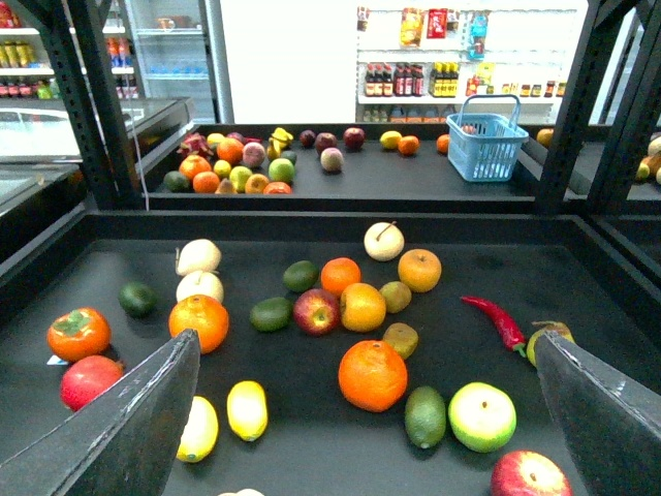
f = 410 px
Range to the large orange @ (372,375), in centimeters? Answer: About 56.5cm
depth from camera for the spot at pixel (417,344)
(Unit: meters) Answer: About 0.707m
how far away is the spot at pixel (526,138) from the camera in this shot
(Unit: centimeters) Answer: About 128.2cm
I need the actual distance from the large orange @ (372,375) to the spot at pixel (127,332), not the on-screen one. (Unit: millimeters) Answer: About 456mm
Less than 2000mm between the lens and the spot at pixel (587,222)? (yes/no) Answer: Yes
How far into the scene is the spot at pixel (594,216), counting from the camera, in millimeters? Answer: About 1001mm
